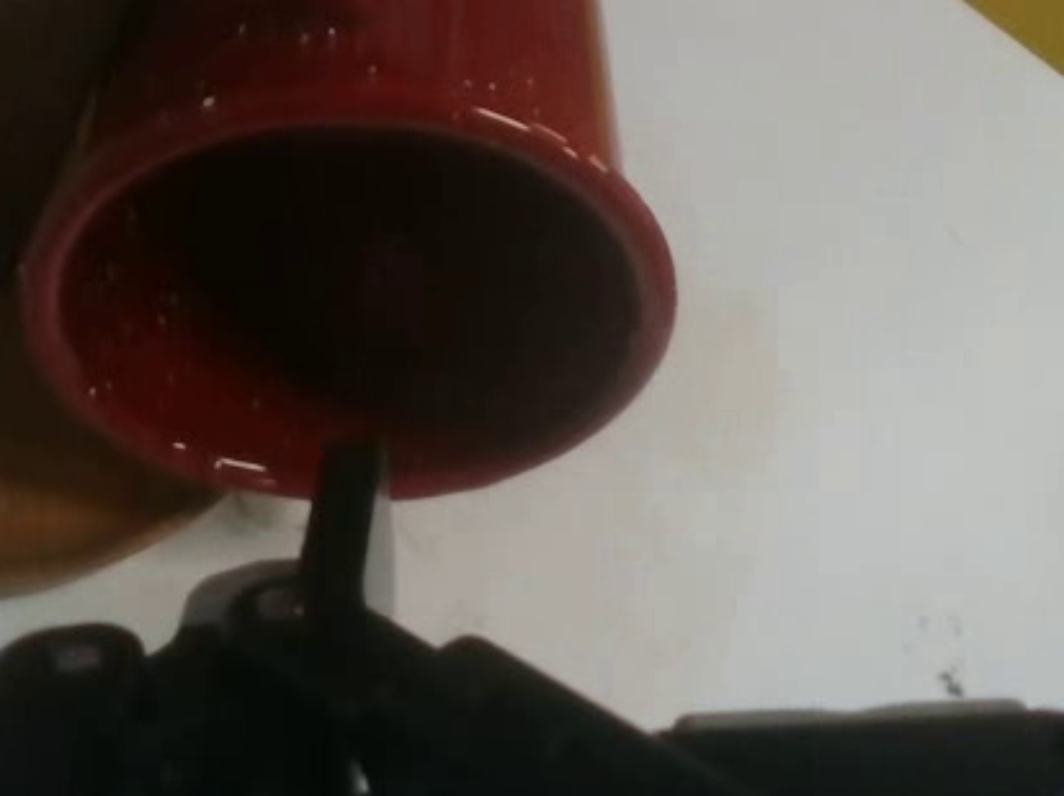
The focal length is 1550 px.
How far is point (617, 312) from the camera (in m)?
0.243
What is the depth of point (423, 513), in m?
0.313
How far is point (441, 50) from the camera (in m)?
0.212
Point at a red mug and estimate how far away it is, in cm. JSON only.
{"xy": [341, 217], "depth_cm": 29.8}
